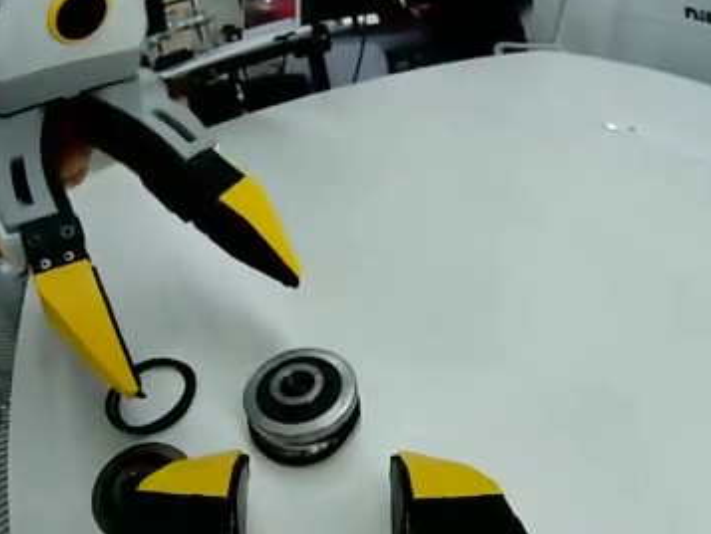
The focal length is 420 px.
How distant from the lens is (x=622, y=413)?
0.133 metres

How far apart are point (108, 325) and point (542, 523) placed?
0.156m

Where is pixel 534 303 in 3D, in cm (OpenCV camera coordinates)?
(8.8, 1.9, 19.3)

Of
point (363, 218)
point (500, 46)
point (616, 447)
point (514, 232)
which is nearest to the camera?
point (616, 447)

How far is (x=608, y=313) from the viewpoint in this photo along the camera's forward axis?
0.178 meters

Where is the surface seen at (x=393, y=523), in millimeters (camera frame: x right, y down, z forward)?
(13, 78, 111)

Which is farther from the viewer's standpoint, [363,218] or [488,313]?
[363,218]

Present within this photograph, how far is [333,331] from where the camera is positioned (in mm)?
195

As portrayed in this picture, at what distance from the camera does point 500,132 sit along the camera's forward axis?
0.401 meters

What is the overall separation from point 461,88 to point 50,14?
0.585 metres

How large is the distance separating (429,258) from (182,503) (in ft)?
0.613

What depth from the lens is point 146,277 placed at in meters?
0.254

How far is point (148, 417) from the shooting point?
159 mm

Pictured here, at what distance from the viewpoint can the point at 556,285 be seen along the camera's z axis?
201 mm

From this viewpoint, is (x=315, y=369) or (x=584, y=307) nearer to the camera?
(x=315, y=369)

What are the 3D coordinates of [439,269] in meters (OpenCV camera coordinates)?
(0.045, 0.002, 0.225)

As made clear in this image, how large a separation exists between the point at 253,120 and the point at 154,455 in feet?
1.775

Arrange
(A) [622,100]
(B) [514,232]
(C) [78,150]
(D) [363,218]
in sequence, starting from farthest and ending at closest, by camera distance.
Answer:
(A) [622,100]
(D) [363,218]
(B) [514,232]
(C) [78,150]

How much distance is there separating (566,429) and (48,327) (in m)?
0.290

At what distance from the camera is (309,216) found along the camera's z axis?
294 millimetres

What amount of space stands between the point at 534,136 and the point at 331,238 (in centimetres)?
25.7

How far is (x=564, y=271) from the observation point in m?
0.208

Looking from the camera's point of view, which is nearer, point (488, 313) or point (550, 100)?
point (488, 313)
